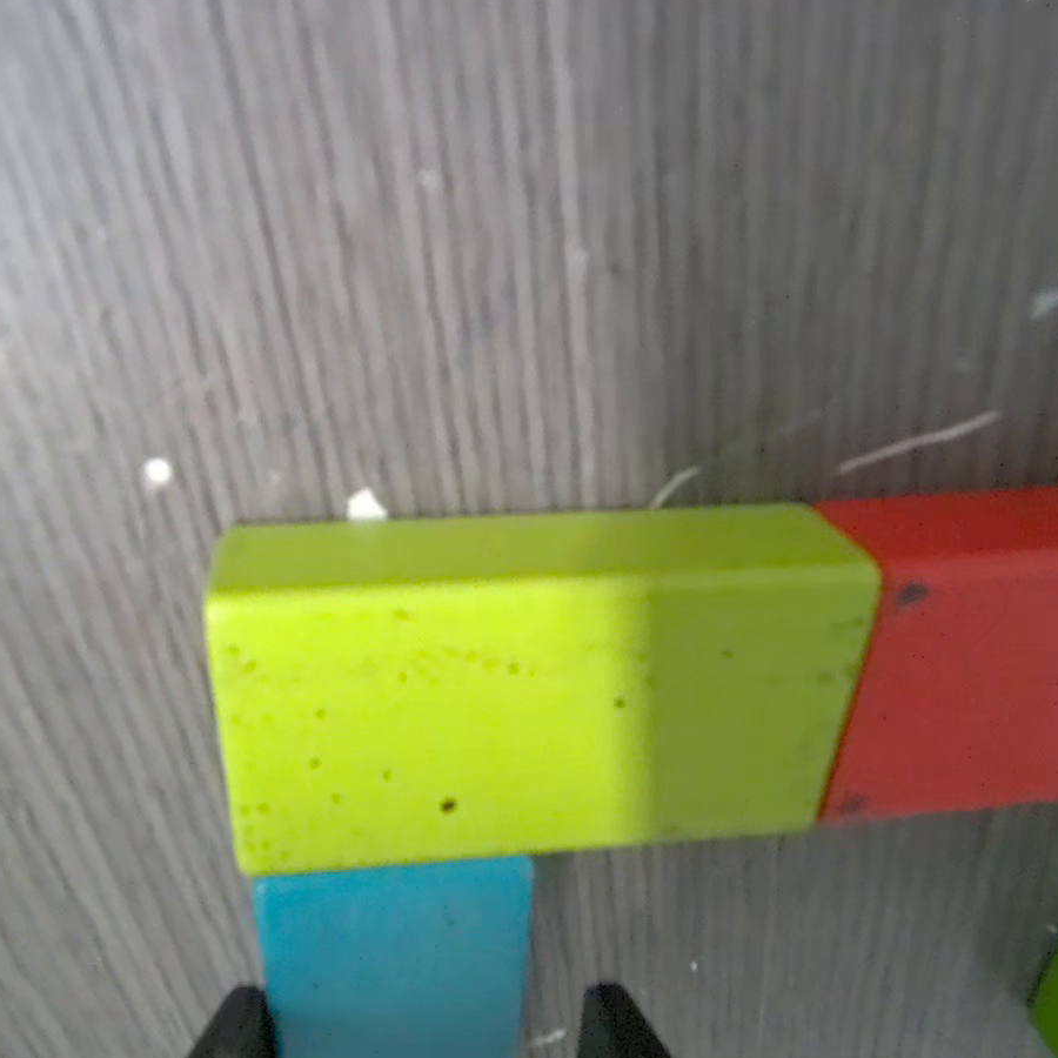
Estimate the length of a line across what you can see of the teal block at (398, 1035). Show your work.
Physical size ≈ 2.7 cm
Endpoints: (279, 1045), (523, 1025)
Size in the image = √((523 - 279)² + (1045 - 1025)²) = 245 px
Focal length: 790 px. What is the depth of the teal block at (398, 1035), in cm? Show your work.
Distance from the camera = focal length · physical size / size in the image = 790 · 2.7 / 245 = 8.7 cm
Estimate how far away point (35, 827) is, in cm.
9.0
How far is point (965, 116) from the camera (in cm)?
6.8
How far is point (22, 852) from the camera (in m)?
0.09
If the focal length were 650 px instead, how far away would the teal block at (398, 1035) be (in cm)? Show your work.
Distance from the camera = focal length · physical size / size in the image = 650 · 2.7 / 245 = 7.2 cm
